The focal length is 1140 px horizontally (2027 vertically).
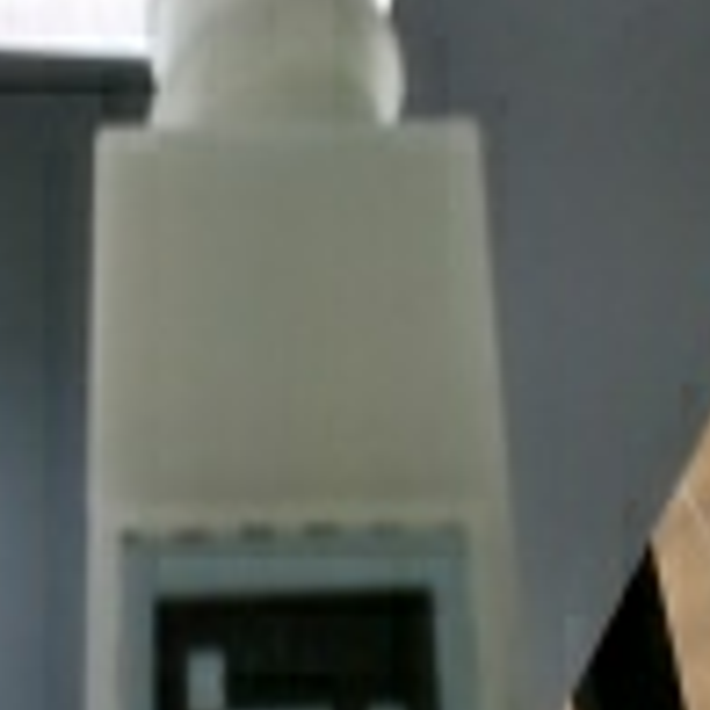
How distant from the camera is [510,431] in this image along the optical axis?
37.5 centimetres

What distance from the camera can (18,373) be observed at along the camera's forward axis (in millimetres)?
320

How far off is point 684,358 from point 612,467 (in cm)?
3.6

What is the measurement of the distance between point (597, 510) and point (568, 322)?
0.070 m

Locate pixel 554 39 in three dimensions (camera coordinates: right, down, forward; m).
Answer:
(0.049, -0.044, 0.292)

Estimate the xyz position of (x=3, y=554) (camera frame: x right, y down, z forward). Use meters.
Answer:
(-0.114, 0.037, 0.363)

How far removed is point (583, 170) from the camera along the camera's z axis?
1.045ft

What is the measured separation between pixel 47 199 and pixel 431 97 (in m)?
0.099

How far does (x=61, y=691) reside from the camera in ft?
1.350

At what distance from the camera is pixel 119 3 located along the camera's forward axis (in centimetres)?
22.2

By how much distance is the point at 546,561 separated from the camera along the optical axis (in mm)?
419

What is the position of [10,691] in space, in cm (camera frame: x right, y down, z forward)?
(-12.5, 6.9, 40.6)

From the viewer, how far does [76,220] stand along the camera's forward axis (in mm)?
293

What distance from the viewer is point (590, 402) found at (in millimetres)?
374

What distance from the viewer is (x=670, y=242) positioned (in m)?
0.341

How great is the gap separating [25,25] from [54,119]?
5.7cm
